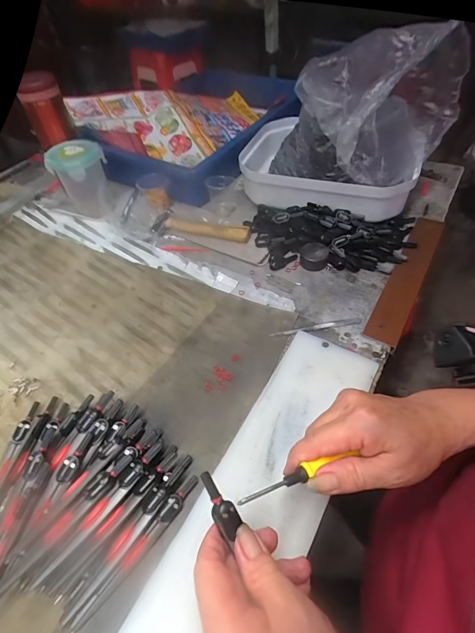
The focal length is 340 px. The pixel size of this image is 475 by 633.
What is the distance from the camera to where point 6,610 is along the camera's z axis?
0.852ft

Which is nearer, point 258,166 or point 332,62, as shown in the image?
point 332,62

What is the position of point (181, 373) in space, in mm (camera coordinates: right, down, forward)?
(-63, 64, 380)

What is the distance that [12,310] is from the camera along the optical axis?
468mm

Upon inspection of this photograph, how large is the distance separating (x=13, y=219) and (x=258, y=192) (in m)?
0.437

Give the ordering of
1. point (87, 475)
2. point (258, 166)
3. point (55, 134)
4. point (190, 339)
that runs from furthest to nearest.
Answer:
point (258, 166), point (55, 134), point (190, 339), point (87, 475)

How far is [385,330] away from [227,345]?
0.602 feet

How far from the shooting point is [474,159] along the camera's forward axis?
1.818 metres

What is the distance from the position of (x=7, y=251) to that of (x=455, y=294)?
1.462 meters

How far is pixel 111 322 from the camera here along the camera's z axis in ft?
1.442

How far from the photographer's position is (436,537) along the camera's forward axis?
0.858ft

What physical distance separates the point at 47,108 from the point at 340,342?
0.565 meters

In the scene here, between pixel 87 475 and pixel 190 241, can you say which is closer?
pixel 87 475

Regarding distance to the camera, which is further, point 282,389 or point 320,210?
point 320,210

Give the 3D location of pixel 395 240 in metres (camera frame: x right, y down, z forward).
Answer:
(0.226, -0.109, 0.487)

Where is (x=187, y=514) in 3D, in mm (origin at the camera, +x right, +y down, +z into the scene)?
(-42, 166, 287)

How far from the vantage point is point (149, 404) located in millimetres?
353

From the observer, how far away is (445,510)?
26.4cm

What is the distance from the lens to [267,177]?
20.14 inches

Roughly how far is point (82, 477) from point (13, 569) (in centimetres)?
7.3

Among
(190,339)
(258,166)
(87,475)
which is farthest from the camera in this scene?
(258,166)

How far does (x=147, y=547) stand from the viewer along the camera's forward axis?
26.9cm

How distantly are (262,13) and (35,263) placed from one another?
221.1 cm
